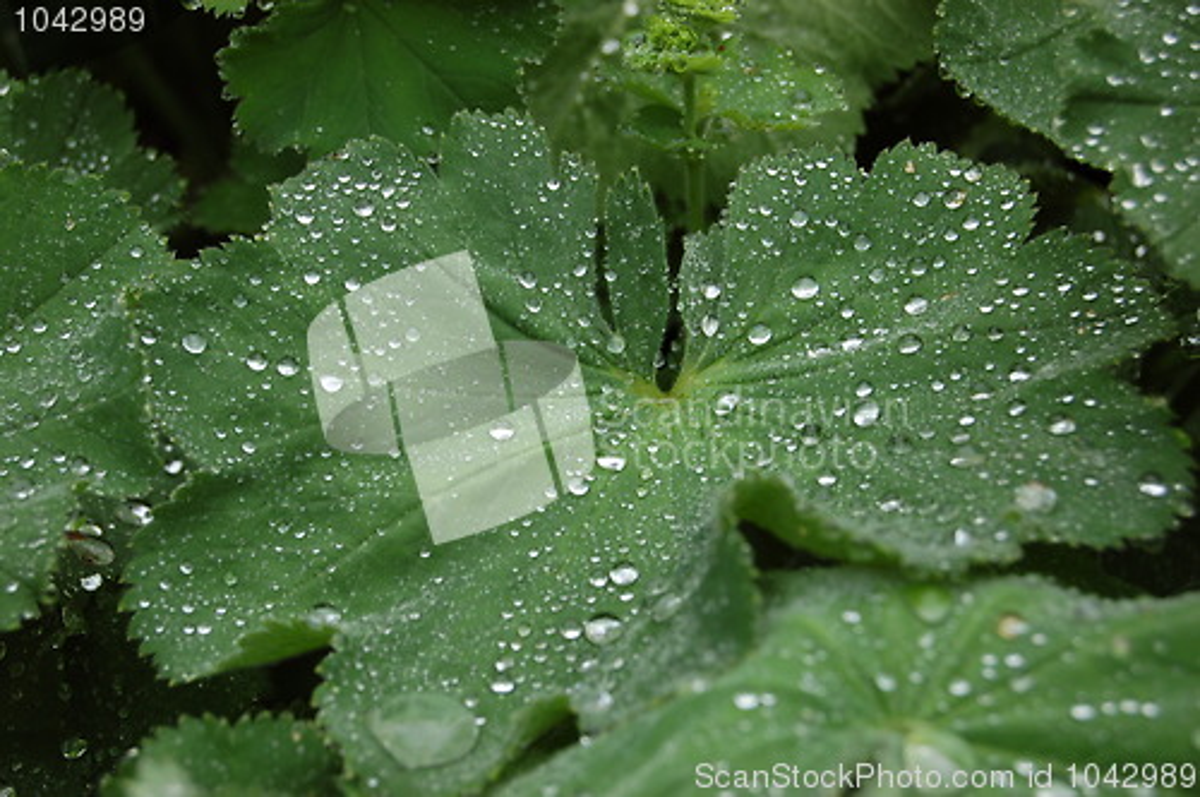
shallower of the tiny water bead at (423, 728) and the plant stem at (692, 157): tiny water bead
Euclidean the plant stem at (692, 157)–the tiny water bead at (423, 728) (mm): 73
